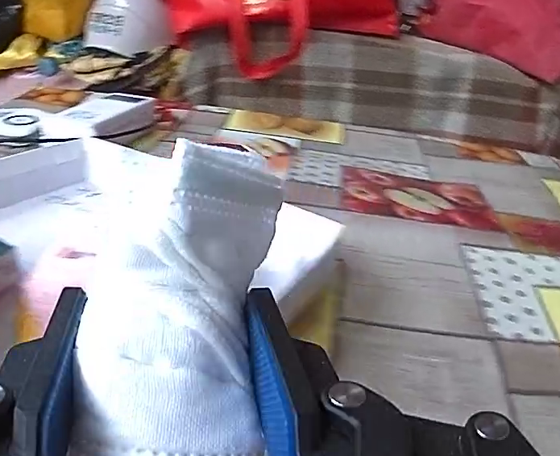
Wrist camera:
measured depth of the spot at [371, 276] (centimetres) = 35.0
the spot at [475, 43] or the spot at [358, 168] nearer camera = spot at [358, 168]
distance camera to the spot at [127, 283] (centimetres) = 9.9
